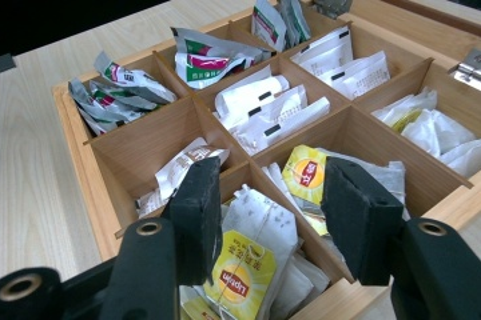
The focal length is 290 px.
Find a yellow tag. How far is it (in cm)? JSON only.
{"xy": [305, 167], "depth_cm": 15.4}
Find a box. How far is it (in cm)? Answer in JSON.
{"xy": [118, 159], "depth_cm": 18.5}
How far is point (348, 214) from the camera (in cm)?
7.7
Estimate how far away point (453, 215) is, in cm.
11.8
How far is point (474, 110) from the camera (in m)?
0.17
